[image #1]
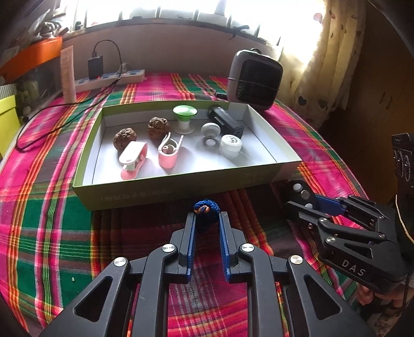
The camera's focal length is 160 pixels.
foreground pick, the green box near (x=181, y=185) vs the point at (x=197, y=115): the green box near (x=181, y=185)
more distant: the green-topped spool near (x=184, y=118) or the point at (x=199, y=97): the point at (x=199, y=97)
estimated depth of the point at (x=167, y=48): 16.6 in
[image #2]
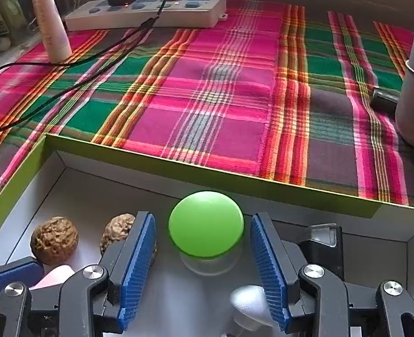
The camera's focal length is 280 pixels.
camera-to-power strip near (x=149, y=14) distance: 12.3 in
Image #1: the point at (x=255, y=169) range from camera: 5.8 in
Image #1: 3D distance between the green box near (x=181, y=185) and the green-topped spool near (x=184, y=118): 4.4 in
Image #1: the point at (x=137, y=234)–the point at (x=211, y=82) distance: 19.0 in
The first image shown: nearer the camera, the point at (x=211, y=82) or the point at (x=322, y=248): the point at (x=322, y=248)
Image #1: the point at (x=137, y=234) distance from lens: 4.6 in
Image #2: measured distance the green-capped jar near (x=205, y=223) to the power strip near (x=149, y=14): 12.1 in
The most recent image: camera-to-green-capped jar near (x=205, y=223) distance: 4.6 in
